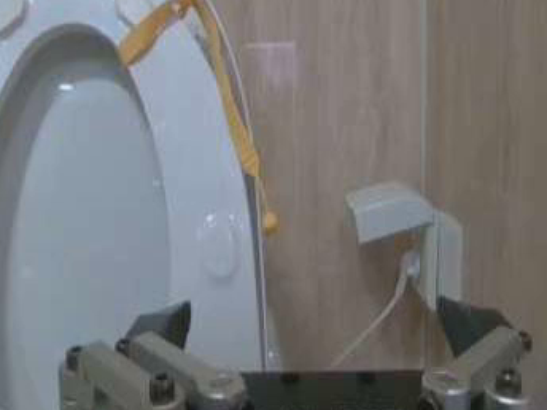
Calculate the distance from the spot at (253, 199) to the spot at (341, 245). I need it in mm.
roughly 375 mm
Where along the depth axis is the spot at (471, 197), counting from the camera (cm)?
roughly 69.0 cm
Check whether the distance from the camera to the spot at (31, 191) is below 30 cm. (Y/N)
N
